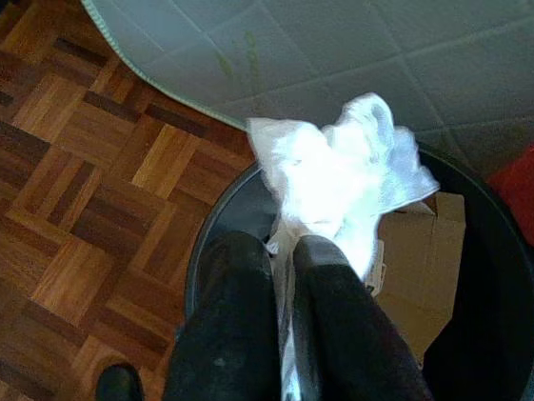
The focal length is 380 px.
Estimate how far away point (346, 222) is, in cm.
13.2
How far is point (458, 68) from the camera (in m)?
0.32
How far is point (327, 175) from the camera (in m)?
0.12
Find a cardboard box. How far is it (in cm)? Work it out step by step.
Pixel: (422, 233)
Endpoints: (385, 271), (456, 281)
Span in pixels = sqrt((456 - 385)^2 + (281 - 271)^2) = 72 px
Physical span ≈ 7.4 cm
Distance = focal length * physical span / span in pixels = 380 * 7.4 / 72 = 39.1 cm
